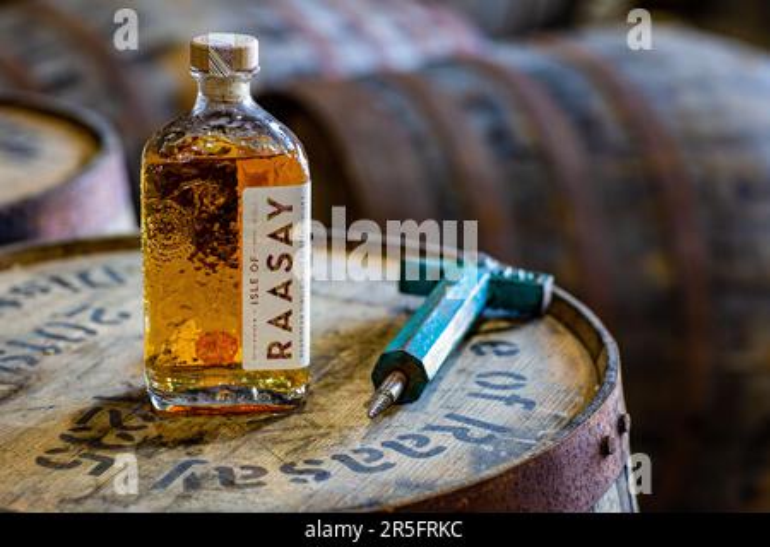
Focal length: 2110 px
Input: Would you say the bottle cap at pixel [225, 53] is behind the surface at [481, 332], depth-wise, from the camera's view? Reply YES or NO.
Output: NO
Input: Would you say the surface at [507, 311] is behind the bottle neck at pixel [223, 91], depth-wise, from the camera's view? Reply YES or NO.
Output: YES
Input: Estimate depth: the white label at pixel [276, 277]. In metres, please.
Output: approx. 1.256 metres
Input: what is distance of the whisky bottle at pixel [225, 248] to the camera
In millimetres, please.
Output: approx. 1246 millimetres
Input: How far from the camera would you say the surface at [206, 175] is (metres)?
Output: approx. 1.237 metres
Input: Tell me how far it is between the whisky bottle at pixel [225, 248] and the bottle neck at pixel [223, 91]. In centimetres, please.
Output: approx. 9.3 centimetres
